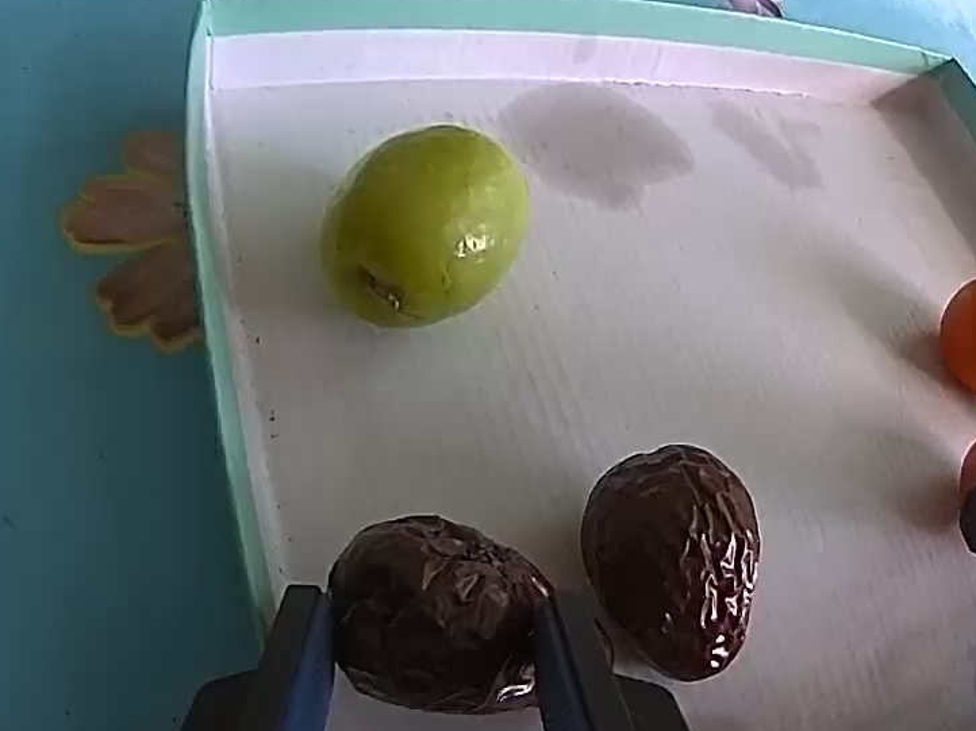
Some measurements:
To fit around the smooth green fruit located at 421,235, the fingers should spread 0.037 m.
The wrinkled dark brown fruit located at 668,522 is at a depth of 0.143 m.
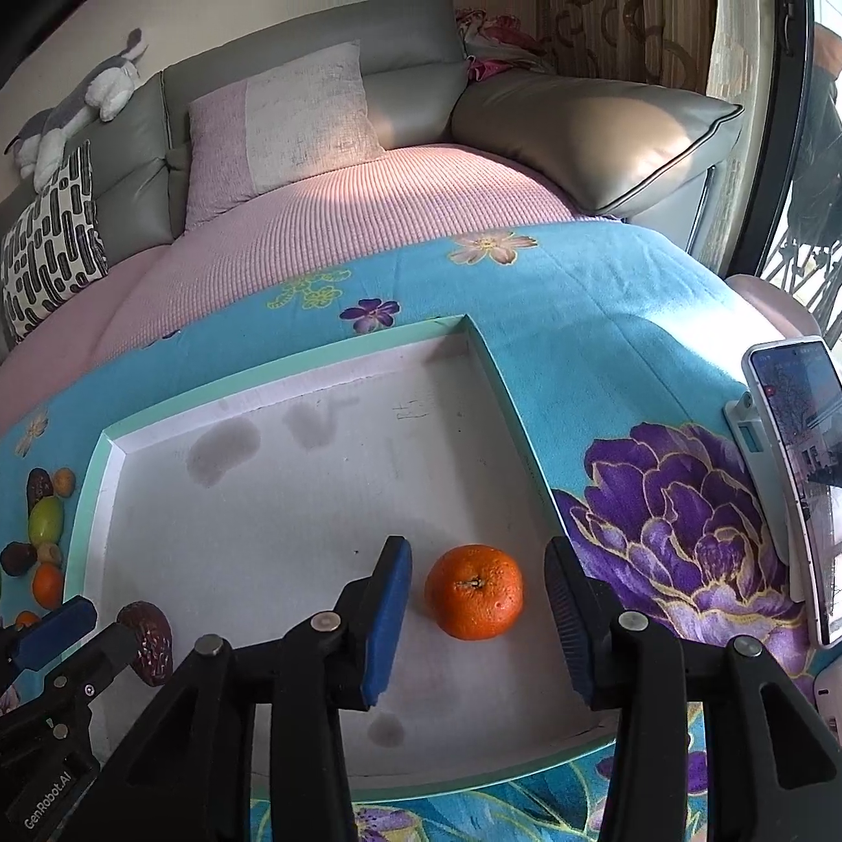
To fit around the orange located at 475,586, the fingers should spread 0.038 m.
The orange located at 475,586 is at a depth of 0.139 m.
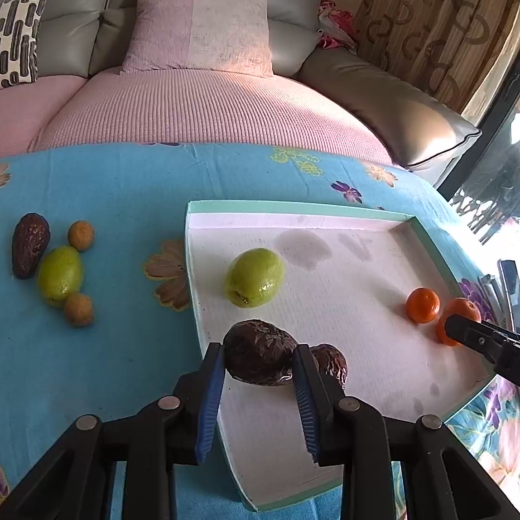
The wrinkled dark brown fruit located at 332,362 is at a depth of 0.168 m.
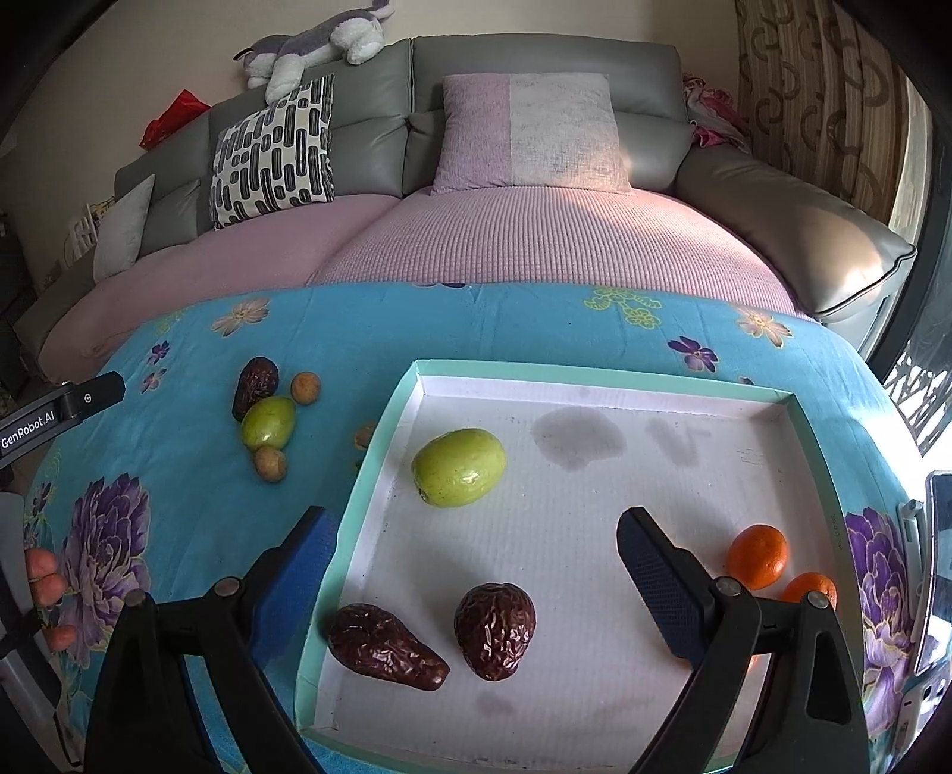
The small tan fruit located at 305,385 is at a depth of 0.261 m.
